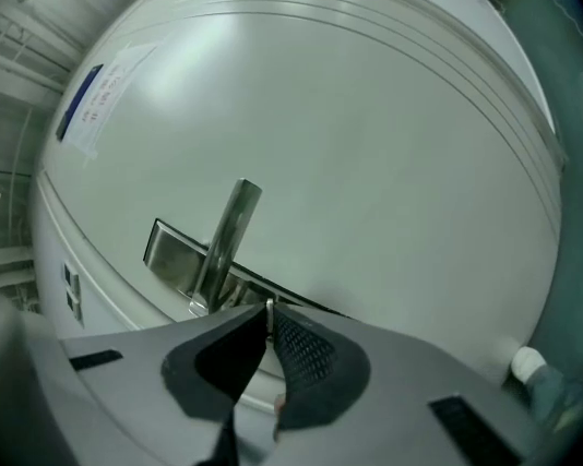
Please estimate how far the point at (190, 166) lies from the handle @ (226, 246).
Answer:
Approximately 5.4 inches
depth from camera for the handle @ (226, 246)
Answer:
Approximately 4.6 inches
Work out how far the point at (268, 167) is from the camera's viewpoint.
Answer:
Approximately 6.9 inches
